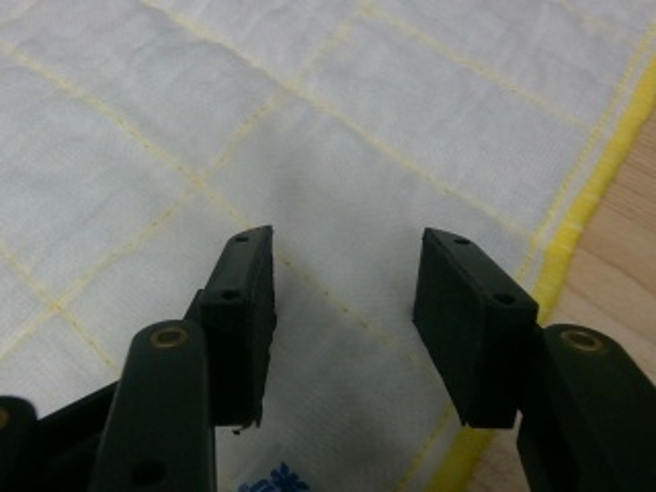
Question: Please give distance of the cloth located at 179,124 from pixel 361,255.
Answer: Roughly 0.068 m in a straight line.

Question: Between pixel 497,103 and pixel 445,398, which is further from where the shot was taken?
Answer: It would be pixel 497,103.

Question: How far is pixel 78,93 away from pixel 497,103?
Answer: Roughly 0.132 m.

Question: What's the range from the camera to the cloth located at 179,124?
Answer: 0.132 m.

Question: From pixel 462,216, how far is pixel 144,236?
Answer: It's about 0.087 m.

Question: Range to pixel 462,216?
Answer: Roughly 0.126 m from the viewpoint.

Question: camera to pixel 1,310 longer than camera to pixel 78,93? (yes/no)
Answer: no

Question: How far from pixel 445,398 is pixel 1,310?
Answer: They're about 0.110 m apart.

